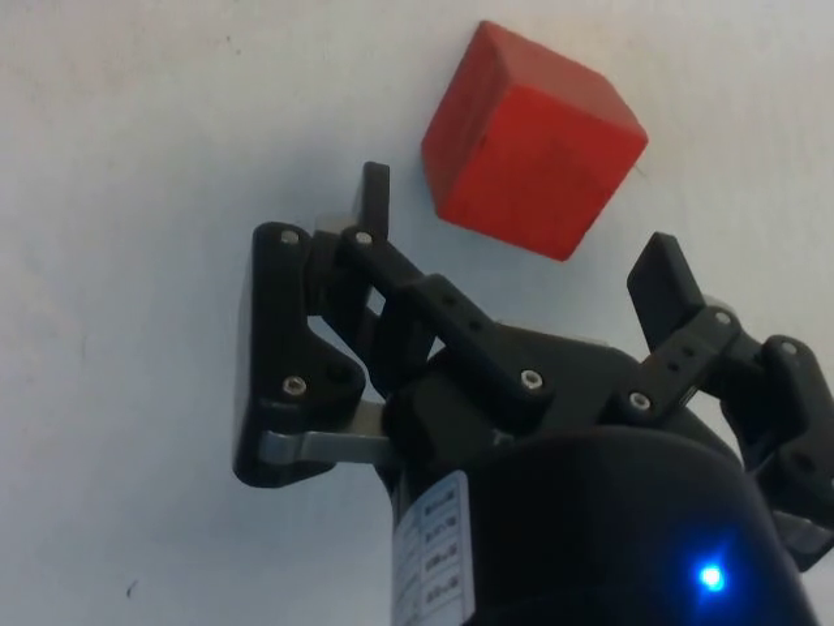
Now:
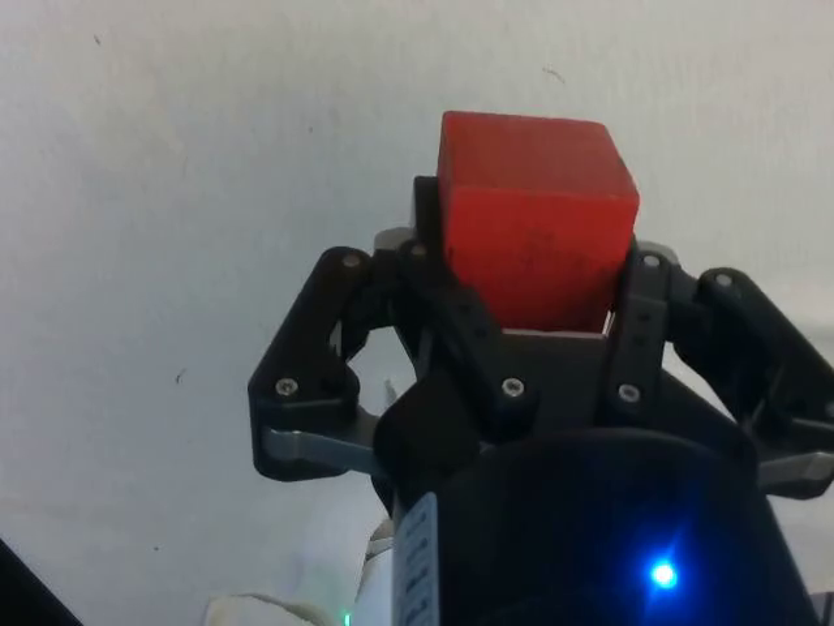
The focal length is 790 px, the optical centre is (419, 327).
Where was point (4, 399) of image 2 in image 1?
out of view
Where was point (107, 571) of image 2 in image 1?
out of view
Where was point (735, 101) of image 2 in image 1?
out of view
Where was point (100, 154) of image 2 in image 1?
out of view
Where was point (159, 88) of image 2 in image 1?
[24, 250]
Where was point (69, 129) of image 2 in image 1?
out of view
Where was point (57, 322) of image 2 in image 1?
out of view
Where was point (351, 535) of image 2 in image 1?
out of view
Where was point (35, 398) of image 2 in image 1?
out of view
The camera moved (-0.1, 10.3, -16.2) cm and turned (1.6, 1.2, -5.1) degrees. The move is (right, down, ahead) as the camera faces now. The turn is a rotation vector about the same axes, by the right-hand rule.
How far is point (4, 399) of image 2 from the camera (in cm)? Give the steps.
Match in image 1: out of view, so can't triangulate
Depth by eye ≈ 59.5 cm
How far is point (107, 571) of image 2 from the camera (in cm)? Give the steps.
Match in image 1: out of view, so can't triangulate
Depth by eye ≈ 73.3 cm
